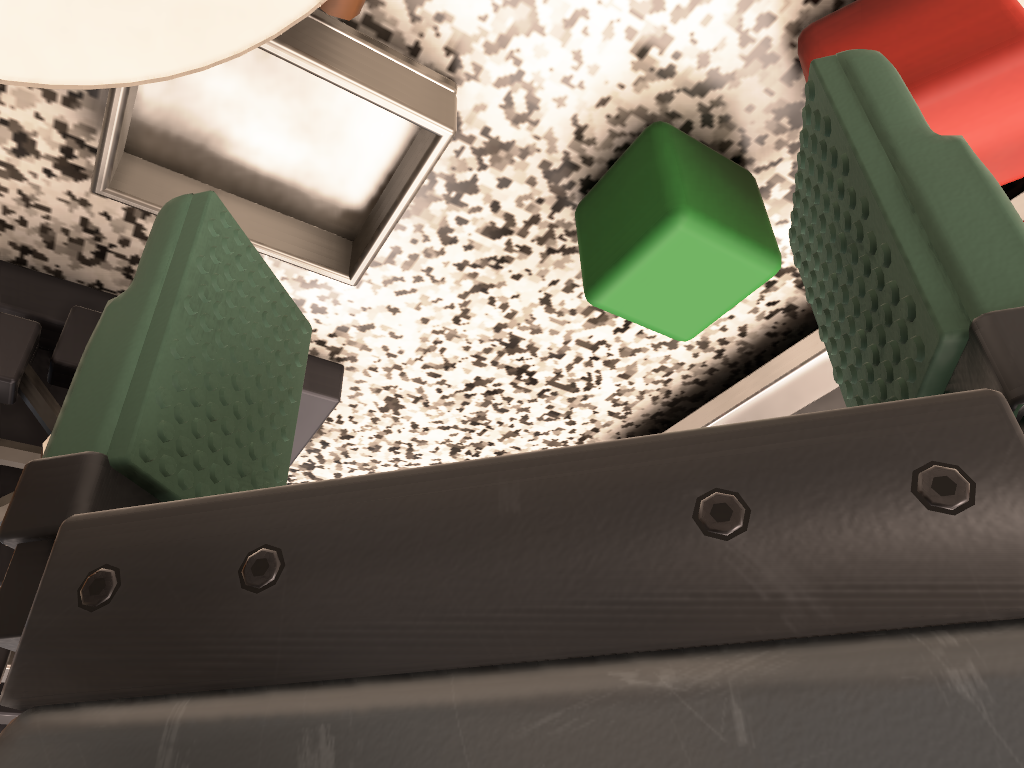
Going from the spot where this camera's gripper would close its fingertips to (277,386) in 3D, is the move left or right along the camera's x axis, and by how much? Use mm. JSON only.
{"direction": "left", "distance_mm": 44}

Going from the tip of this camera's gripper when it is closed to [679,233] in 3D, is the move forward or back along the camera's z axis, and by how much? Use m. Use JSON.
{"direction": "forward", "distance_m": 0.091}

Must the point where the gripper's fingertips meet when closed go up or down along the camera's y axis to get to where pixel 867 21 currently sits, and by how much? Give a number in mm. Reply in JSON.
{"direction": "up", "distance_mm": 72}

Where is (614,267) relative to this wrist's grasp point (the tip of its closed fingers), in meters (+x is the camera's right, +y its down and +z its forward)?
(0.032, -0.008, 0.107)

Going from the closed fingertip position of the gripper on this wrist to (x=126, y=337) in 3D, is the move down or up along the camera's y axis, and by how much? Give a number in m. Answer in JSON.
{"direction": "down", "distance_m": 0.023}

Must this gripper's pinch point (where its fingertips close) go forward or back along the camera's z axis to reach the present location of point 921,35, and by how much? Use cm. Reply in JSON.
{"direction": "forward", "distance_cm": 6.2}

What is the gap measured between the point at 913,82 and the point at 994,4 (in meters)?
0.027

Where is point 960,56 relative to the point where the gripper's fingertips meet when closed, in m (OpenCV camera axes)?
(0.111, -0.052, 0.053)

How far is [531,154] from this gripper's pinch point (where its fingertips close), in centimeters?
13.6

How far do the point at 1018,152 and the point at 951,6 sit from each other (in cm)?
4.4

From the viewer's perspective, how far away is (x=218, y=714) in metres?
0.062

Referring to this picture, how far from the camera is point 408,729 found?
0.189 feet

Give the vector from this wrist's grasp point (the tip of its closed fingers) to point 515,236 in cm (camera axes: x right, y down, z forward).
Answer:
(0.1, -2.9, 15.8)

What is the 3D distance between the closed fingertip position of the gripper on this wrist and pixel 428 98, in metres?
0.107

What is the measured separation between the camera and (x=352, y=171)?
250mm

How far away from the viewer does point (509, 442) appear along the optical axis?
1.374ft

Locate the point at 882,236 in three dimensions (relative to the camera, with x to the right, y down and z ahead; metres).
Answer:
(0.045, -0.018, 0.087)

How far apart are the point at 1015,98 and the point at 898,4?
41 millimetres

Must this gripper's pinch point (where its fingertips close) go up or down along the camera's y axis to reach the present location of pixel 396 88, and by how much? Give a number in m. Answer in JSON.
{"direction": "up", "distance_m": 0.056}

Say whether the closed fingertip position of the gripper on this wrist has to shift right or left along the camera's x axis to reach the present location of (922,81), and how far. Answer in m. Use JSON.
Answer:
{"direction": "right", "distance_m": 0.103}
